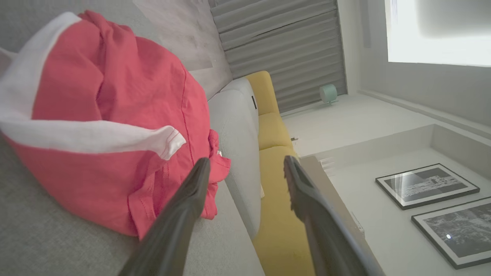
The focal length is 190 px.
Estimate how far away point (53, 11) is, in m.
0.164
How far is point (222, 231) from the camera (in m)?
0.376
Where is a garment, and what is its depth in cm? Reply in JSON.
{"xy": [115, 95], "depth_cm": 13.7}
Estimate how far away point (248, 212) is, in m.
0.808
